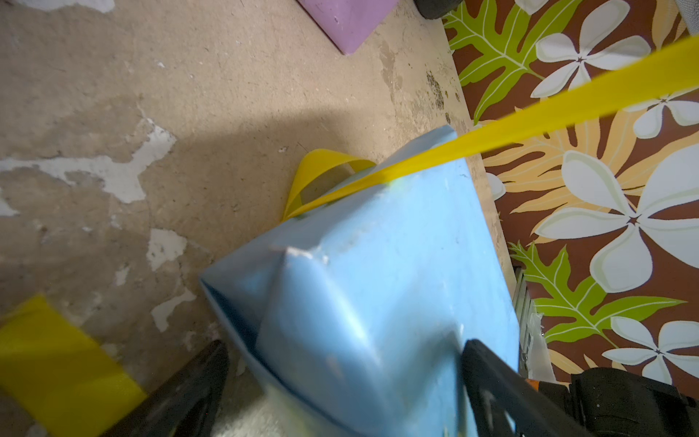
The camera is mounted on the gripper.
Distance and direction, both horizontal and vertical, from the gripper's aim to the light blue gift box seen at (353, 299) in metres? Use signs: + is right and up.

(0.001, 0.042)

